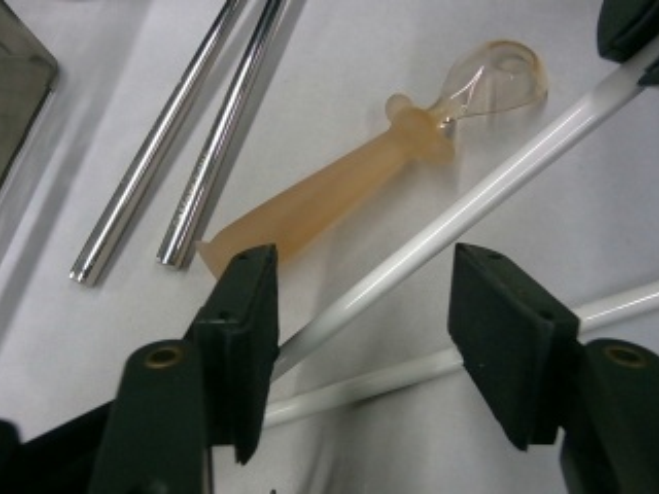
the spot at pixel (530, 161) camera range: 9.4 cm
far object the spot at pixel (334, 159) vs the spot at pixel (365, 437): the spot at pixel (334, 159)
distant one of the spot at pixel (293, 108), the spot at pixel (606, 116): the spot at pixel (293, 108)
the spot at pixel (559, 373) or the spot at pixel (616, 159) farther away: the spot at pixel (616, 159)
